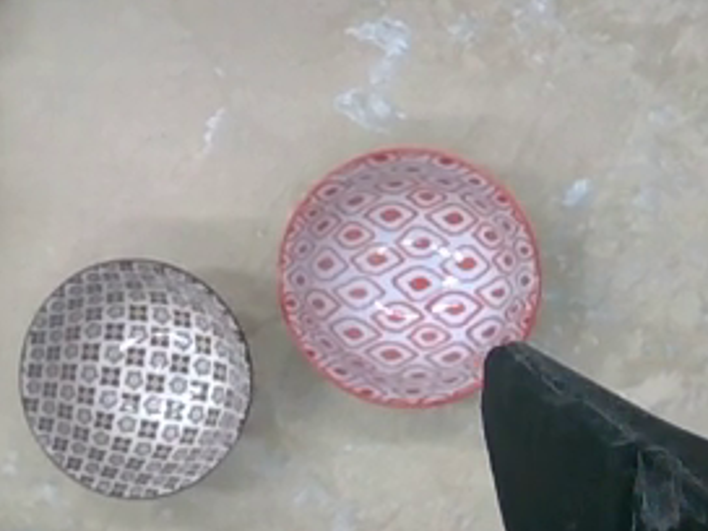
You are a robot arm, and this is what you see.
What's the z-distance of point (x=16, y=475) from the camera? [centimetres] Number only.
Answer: 54.4
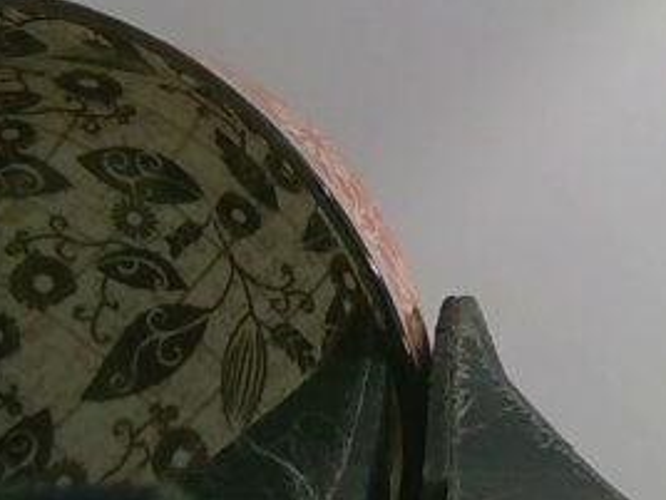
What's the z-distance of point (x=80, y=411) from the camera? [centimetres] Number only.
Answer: 18.1
